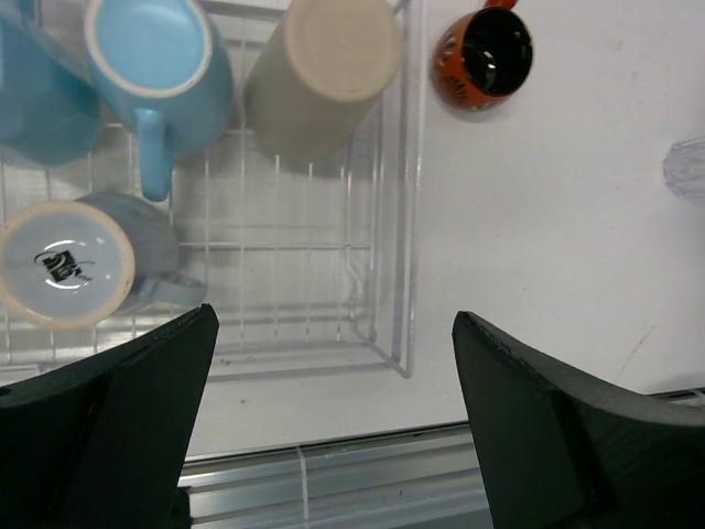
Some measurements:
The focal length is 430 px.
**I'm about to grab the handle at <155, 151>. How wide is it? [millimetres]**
approx. 19 mm

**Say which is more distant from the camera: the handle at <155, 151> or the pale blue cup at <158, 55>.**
the handle

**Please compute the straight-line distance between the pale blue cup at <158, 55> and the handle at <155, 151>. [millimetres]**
approx. 52 mm

